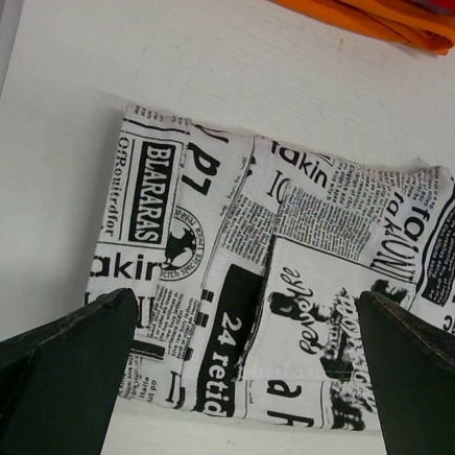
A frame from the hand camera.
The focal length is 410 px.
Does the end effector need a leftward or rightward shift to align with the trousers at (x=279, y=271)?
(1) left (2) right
(2)
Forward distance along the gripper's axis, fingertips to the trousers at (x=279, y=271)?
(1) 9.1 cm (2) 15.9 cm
(1)
